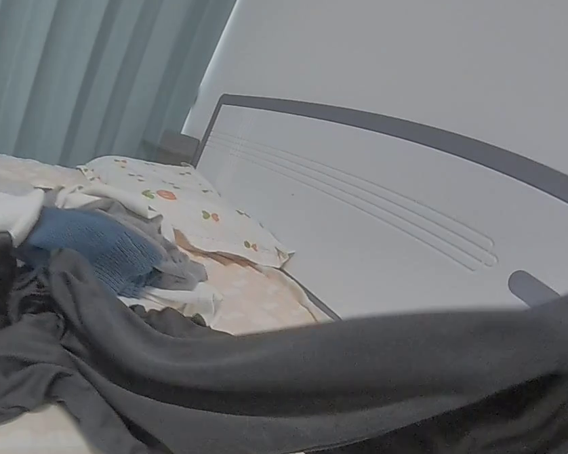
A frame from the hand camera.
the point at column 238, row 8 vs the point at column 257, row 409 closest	the point at column 257, row 409
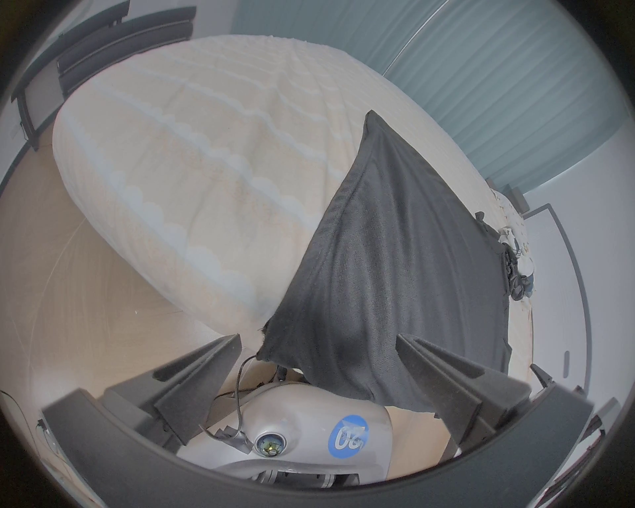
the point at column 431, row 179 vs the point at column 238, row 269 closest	the point at column 238, row 269
